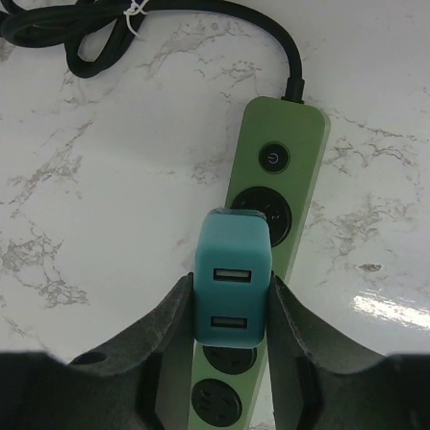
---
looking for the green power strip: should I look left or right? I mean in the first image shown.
Right
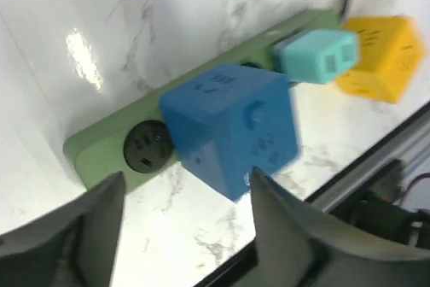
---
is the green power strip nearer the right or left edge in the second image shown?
Left
